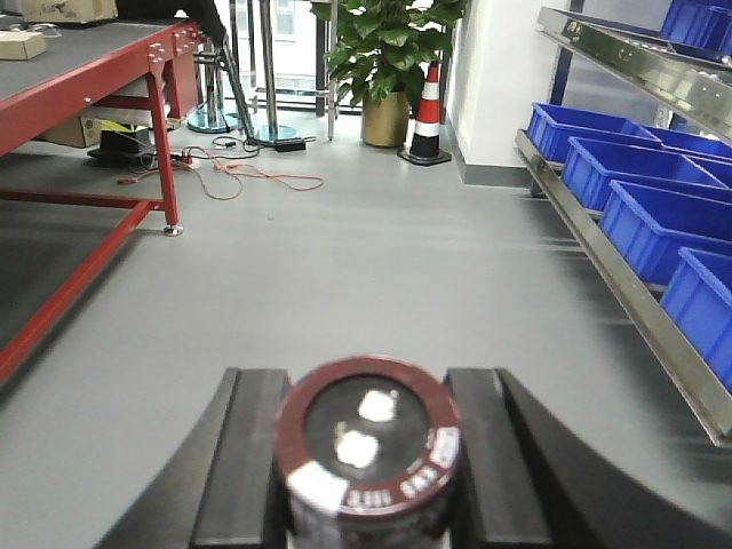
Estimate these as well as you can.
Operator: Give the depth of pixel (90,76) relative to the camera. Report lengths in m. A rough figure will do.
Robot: around 1.6m
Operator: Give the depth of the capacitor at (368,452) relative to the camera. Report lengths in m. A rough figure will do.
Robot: around 0.1m
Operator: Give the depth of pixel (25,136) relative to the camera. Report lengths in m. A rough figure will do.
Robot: around 1.3m
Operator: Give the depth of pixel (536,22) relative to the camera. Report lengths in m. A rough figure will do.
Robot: around 2.5m
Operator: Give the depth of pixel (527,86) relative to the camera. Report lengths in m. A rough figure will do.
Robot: around 2.6m
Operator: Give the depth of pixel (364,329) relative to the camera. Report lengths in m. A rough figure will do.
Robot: around 1.9m
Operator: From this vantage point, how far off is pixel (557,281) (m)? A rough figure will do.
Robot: around 2.2m
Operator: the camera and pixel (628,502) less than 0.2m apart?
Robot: yes
